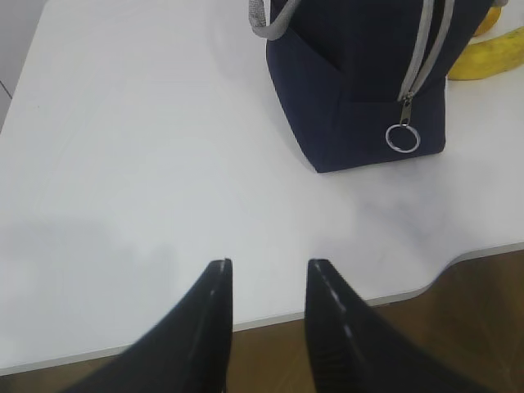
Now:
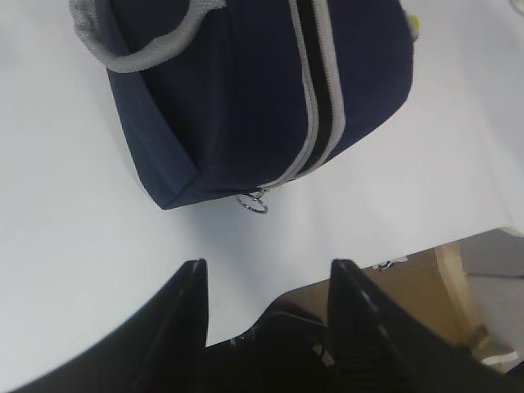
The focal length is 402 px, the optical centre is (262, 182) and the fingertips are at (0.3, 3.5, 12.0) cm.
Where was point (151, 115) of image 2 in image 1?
[302, 54]
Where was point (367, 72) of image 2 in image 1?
out of view
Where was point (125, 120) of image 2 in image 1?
[283, 92]
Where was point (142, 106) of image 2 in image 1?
[295, 57]
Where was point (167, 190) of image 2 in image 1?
[322, 133]
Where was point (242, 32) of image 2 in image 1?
out of view
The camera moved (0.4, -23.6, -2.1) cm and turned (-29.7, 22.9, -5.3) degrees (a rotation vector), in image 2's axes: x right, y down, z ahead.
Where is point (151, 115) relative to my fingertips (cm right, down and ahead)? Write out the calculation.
In image 1: (302, 54)
Lens distortion: small
With the camera's turn undone = (302, 54) rotated by (29.7, -22.9, 5.3) degrees = (146, -274)
Disparity in y = -274 - 115 = -389 px
Pixels from centre = -274 - 182 = -456 px
Depth = (focal length * move down - pixels from centre * move ahead) / disparity = (402 * (-23.6) - (-456) * (-2.1)) / (-389) = (-9487.2 - 957.6) / (-389) = -10444.8 / (-389) = 26.9 cm
Right of the camera = (x - centre x) * depth / focal length = (151 - 262) * 26.9 / 402 = -7.4 cm
Down from the camera = (y - centre y) * depth / focal length = (115 - 182) * 26.9 / 402 = -4.5 cm
From the fingertips = (right, down, depth) - fingertips = (-7.4, -4.5, 26.9) - (0.3, 3.5, 12.0) = (-7.7, -8.0, 14.9) cm
Is that point where the fingertips would close? no
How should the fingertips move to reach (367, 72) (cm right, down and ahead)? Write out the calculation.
In image 1: out of view, so can't triangulate
Estimated depth ~ 22.5 cm
Right of the camera = (x - centre x) * depth / focal length = (367 - 262) * 22.5 / 402 = 5.9 cm
Down from the camera = (y - centre y) * depth / focal length = (72 - 182) * 22.5 / 402 = -6.2 cm
From the fingertips = (right, down, depth) - fingertips = (5.9, -6.2, 22.5) - (0.3, 3.5, 12.0) = (5.6, -9.7, 10.5) cm
Is that point where the fingertips would close? no
